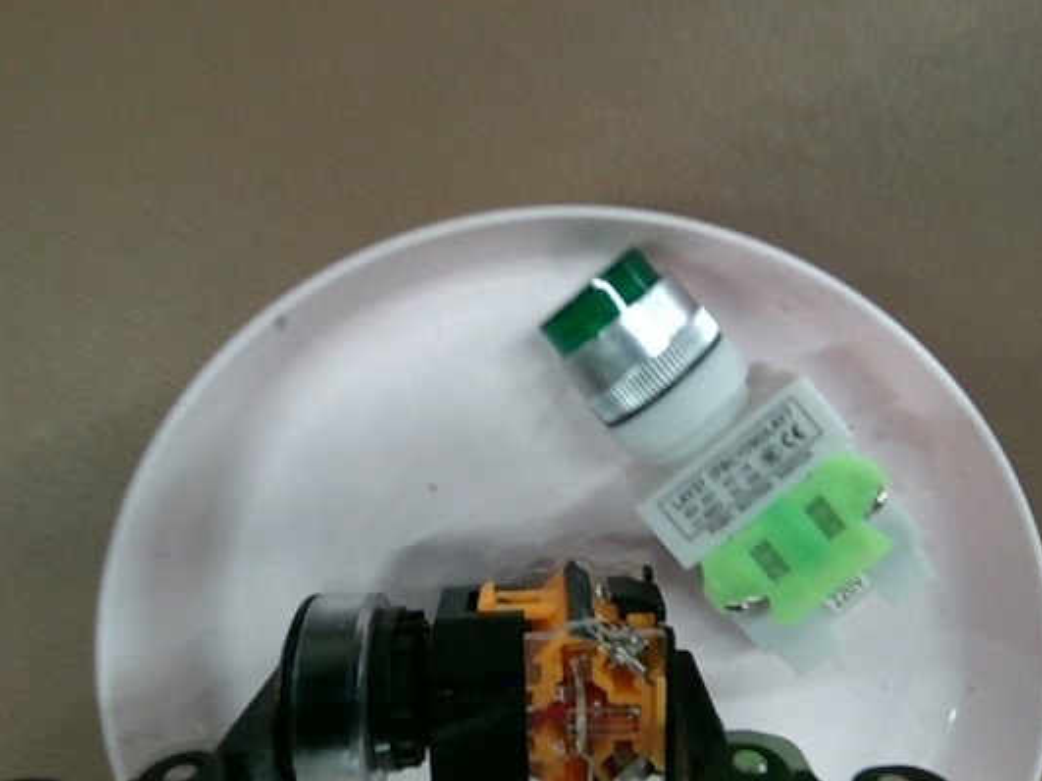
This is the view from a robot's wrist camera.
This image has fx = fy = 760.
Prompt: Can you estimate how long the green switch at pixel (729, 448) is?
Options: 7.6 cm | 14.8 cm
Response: 7.6 cm

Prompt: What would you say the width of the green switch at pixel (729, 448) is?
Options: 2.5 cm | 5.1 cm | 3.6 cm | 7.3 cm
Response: 3.6 cm

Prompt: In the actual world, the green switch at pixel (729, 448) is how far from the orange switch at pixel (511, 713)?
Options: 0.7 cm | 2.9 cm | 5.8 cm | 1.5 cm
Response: 5.8 cm

